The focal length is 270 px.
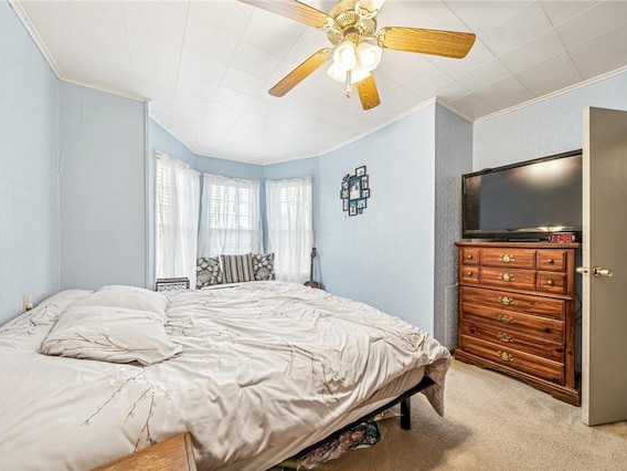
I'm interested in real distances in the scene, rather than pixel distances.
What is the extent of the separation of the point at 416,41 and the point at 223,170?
3528mm

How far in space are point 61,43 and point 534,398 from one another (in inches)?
164

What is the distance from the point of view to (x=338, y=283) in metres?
3.94

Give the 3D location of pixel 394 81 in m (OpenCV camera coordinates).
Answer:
(0.70, -1.32, 2.29)

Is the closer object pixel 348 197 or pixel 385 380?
pixel 385 380

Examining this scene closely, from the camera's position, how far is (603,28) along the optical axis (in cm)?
164

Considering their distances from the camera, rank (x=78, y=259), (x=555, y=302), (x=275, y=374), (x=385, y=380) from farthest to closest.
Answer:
1. (x=78, y=259)
2. (x=555, y=302)
3. (x=385, y=380)
4. (x=275, y=374)

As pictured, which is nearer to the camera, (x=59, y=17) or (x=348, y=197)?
(x=59, y=17)

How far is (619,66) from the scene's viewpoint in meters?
2.00

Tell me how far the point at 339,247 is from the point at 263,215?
153 centimetres

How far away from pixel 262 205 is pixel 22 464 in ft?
13.6

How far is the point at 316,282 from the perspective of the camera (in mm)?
4263

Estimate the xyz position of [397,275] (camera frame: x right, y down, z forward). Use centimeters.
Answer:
(96, 45, 300)

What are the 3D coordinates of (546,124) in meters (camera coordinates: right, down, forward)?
(2.20, -1.04, 2.44)

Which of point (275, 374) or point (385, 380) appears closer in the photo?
point (275, 374)

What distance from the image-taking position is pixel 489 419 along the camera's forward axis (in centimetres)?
171

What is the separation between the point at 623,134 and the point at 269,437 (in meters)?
2.62

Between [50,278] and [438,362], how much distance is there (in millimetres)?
2779

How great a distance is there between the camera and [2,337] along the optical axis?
1.17m

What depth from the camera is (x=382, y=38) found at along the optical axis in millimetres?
1430

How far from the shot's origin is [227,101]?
2.59m

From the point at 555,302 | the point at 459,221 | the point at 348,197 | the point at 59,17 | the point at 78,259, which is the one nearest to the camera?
the point at 59,17

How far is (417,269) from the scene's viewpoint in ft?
9.06
